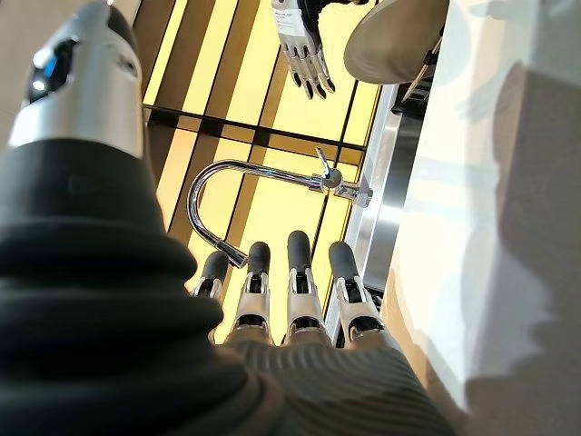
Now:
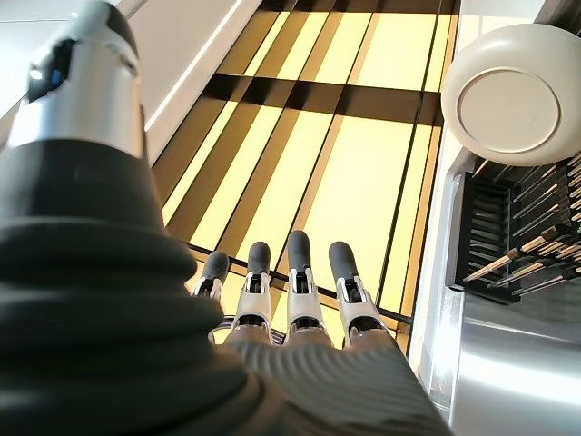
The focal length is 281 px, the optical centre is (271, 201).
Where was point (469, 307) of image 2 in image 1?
[405, 119]
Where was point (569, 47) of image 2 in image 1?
out of view
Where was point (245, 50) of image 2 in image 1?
out of view
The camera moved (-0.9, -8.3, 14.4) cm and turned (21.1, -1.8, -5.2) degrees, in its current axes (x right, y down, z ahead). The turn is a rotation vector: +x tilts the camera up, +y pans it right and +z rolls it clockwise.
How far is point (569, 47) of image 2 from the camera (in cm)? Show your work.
Match in image 1: out of view, so can't triangulate
Depth by eye: about 28.5 cm
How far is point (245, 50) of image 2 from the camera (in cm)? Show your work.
Match in image 1: out of view, so can't triangulate
Depth by eye: about 103.2 cm
